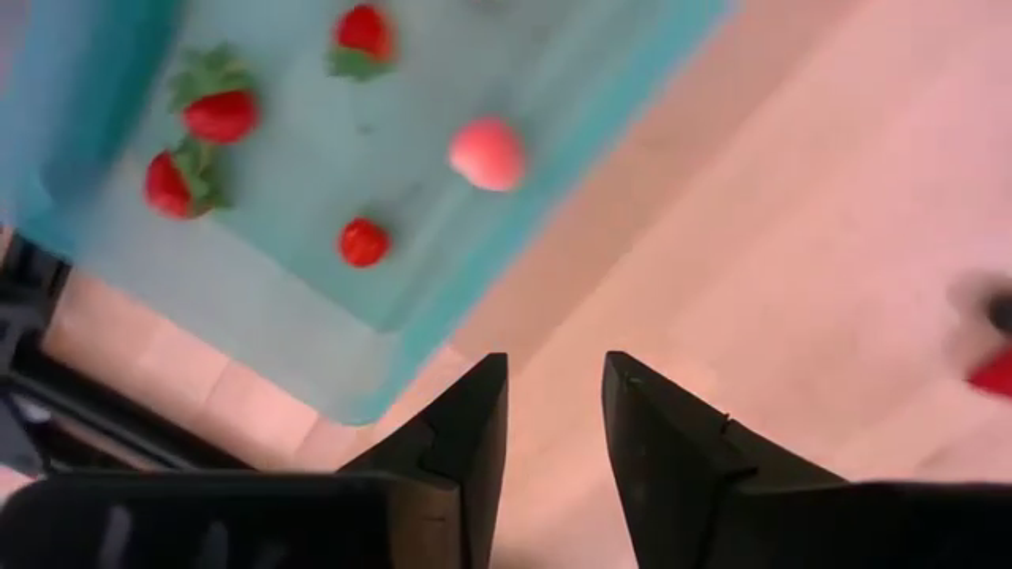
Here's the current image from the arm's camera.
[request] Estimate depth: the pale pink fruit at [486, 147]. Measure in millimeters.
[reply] I'd say 233 millimeters.
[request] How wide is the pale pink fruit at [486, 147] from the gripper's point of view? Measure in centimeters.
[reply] That'd be about 3.5 centimeters.
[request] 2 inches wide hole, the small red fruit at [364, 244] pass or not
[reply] yes
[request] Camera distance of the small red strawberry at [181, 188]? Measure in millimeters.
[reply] I'd estimate 242 millimeters.
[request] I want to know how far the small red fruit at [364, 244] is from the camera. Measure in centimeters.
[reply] Roughly 25.5 centimeters.
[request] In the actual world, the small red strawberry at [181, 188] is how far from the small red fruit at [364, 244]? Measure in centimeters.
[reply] ~8.9 centimeters
